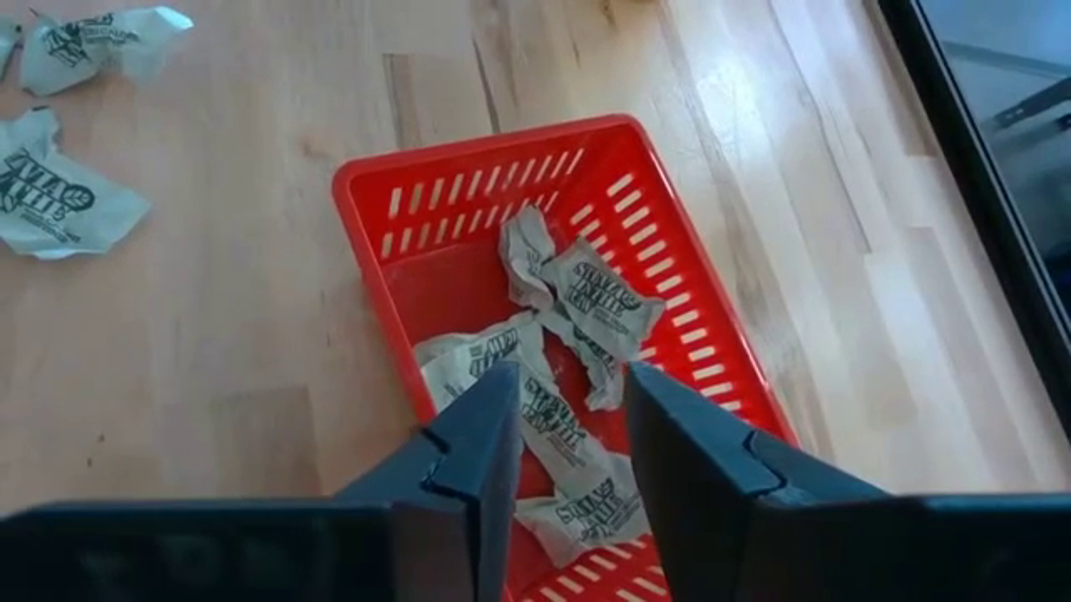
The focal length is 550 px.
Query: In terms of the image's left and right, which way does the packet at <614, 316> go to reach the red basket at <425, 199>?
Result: left
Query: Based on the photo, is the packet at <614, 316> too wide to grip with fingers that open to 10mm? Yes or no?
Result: Yes.
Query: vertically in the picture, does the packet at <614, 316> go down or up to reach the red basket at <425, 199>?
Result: up
